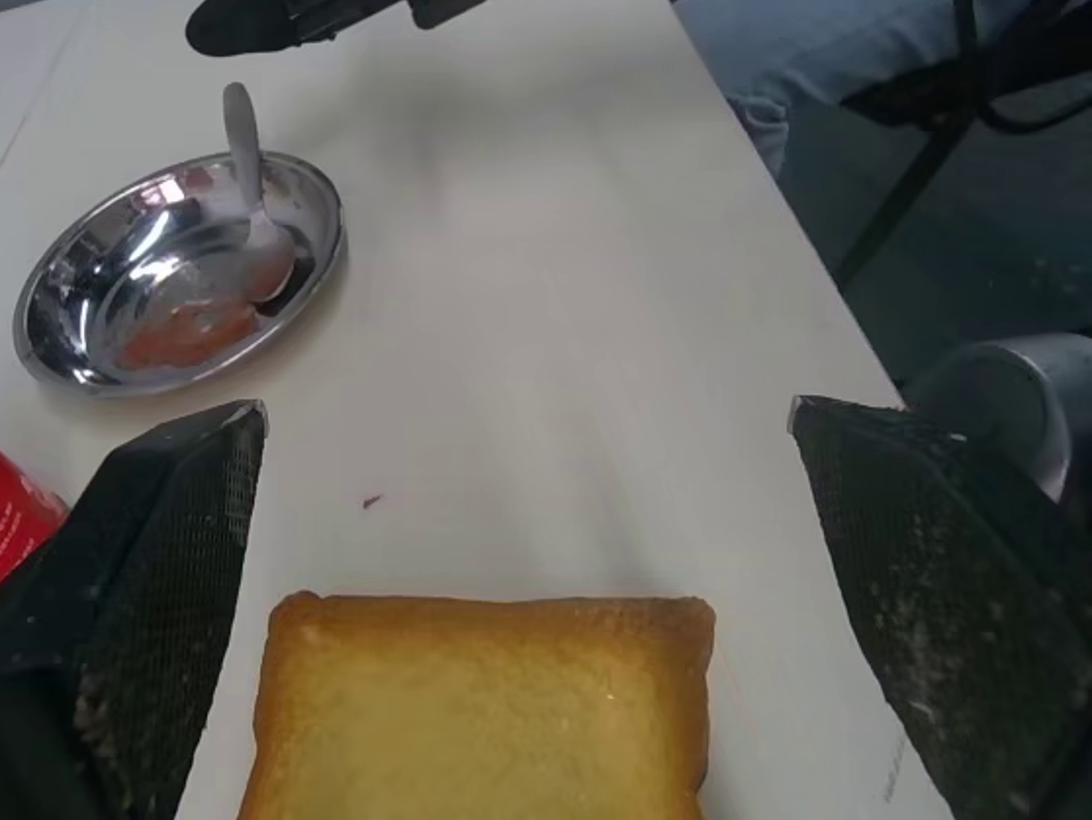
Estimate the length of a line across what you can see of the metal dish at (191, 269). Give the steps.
True size: about 14.1 cm
Edges: (20, 355), (337, 197)
Apparent size = sqrt((337 - 20)^2 + (355 - 197)^2) = 354 px
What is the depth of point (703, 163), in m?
0.340
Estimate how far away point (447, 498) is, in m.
0.256
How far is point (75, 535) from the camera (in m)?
0.066
